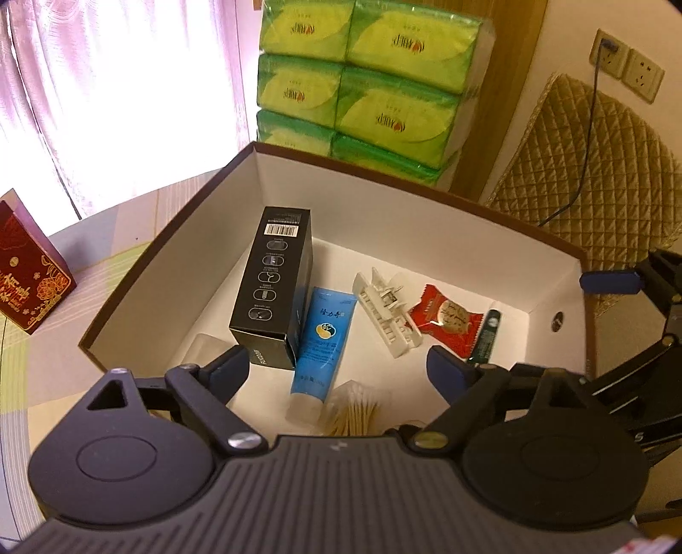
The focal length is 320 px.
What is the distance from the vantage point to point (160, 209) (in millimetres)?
383

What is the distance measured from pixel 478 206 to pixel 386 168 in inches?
4.85

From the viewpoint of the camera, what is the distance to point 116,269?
0.322 meters

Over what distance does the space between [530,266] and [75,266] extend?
0.535m

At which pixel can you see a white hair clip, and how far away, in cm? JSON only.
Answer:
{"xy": [386, 313], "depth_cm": 26.1}

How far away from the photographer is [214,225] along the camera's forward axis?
270 millimetres

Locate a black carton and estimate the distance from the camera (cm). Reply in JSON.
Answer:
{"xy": [273, 286], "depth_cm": 23.1}

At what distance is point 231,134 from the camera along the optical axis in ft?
3.804

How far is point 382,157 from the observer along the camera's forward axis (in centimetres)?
32.5

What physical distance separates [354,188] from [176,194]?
0.274 m

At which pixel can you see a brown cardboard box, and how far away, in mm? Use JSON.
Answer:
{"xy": [171, 239], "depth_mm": 220}

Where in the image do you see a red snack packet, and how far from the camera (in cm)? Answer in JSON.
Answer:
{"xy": [448, 320], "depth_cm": 27.7}

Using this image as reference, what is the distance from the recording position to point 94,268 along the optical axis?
0.319 m

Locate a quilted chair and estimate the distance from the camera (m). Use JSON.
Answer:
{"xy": [597, 171], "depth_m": 0.447}

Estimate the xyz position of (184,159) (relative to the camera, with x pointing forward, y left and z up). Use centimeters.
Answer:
(114.7, 63.8, 47.2)

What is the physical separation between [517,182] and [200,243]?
2.242 feet

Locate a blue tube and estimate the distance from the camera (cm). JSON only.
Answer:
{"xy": [322, 341], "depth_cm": 27.4}

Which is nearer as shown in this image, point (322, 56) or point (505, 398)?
point (505, 398)

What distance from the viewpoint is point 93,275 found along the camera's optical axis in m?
0.314

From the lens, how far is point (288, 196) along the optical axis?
321 mm

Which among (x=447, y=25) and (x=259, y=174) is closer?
(x=447, y=25)

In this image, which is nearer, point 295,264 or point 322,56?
point 295,264

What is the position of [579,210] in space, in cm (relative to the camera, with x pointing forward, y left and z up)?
(51.3, -50.2, 13.1)
